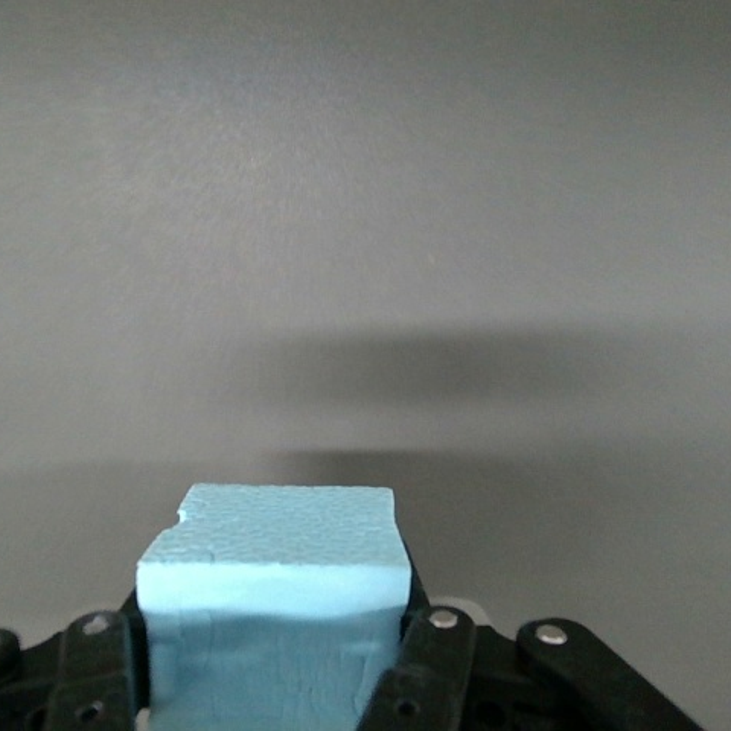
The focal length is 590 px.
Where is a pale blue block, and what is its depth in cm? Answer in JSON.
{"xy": [274, 593], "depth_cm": 11.6}
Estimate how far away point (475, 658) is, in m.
0.107
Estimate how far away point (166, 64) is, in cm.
23.1
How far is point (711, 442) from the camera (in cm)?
25.4
